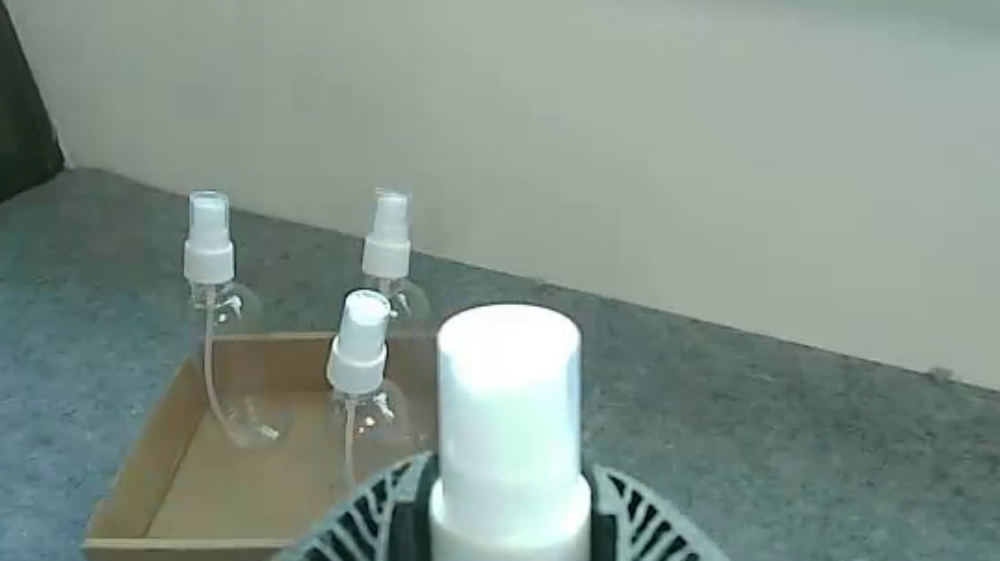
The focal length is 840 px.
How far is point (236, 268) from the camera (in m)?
0.60
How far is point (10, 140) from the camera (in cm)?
67.5
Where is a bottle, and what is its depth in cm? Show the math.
Pixel: (223, 307)
Opposite edges: (194, 327), (260, 311)
Size in pixels = √((260 − 194)² + (327 − 311)²) = 68 px
Real size ≈ 3.6 cm
Distance = focal length × real size ÷ size in pixels = 840 × 3.6 ÷ 68 = 44.5 cm
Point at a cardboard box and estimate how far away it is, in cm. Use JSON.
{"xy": [199, 511], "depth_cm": 42.6}
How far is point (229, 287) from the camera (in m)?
0.41
